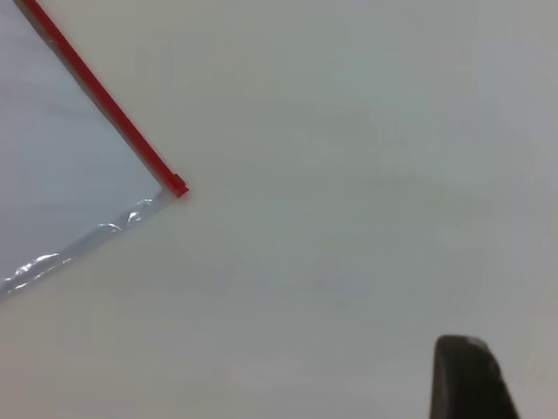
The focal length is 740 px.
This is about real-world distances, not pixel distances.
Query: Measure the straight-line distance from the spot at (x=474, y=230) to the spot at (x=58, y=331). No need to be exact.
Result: 11 in
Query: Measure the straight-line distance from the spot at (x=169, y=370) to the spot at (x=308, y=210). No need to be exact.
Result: 6 in
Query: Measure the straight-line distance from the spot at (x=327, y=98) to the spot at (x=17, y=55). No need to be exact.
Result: 9 in
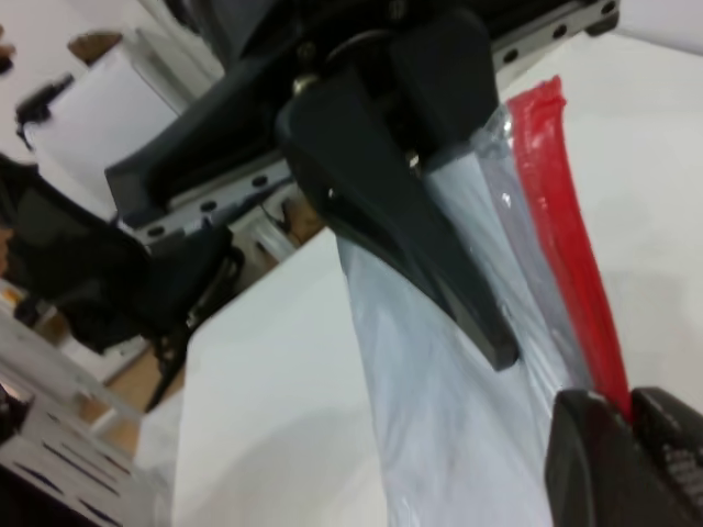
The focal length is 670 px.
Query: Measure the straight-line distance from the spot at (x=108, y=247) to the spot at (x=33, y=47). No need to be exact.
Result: 29 in
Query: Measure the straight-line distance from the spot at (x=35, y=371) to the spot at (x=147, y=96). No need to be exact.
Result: 34 in
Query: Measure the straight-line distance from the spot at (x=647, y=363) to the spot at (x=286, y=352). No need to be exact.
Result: 11 in
